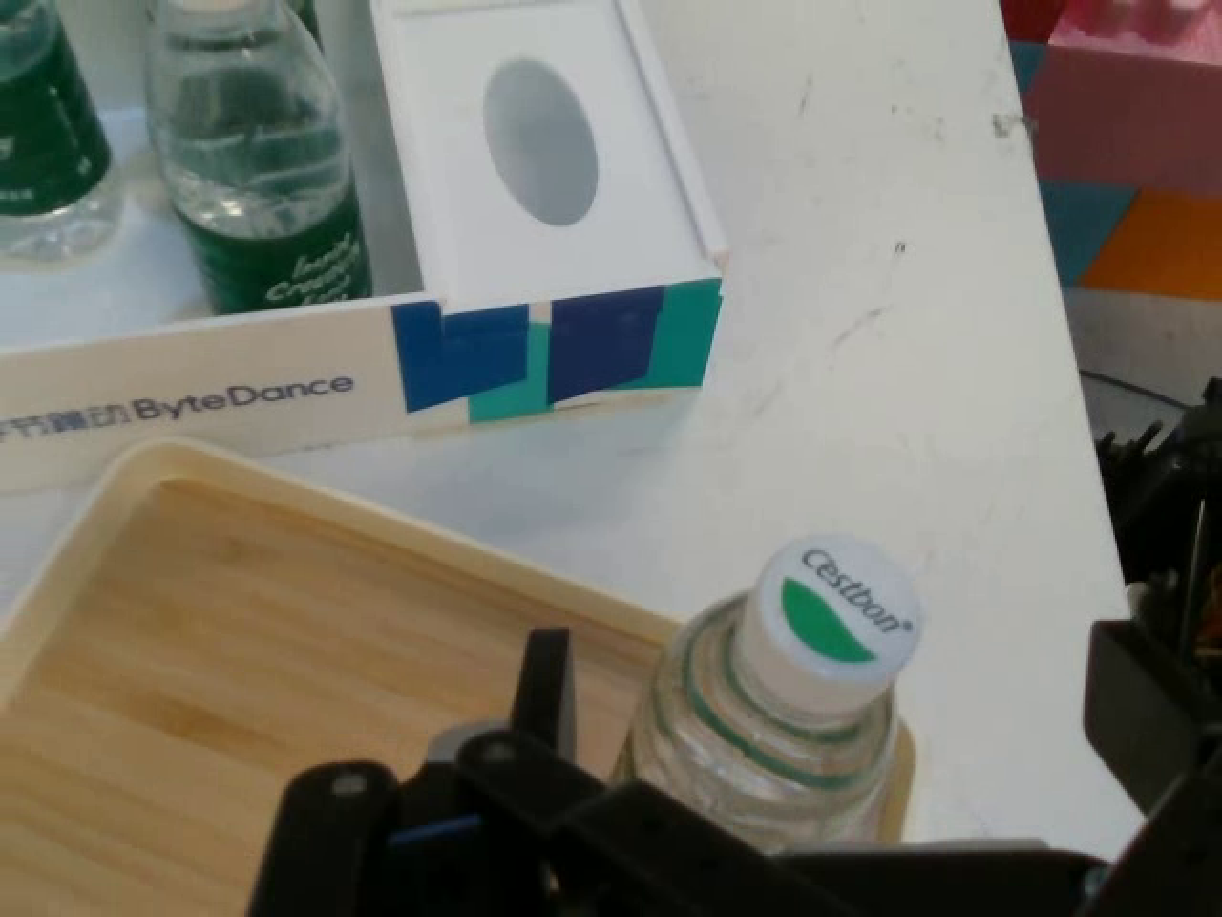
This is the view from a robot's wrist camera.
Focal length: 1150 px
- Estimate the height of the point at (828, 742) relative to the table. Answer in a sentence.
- Its height is 157 millimetres.
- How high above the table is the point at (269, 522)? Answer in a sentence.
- It's 0 millimetres up.
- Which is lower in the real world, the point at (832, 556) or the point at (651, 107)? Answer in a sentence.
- It's the point at (651, 107).
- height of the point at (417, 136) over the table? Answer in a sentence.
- It's 78 millimetres up.
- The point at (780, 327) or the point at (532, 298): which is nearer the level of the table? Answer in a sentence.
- The point at (780, 327) is lower.
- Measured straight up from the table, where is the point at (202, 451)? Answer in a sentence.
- It's 18 millimetres up.
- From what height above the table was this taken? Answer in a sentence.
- The camera is at 389 millimetres.
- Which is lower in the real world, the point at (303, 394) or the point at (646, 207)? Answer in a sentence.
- The point at (303, 394) is lower.
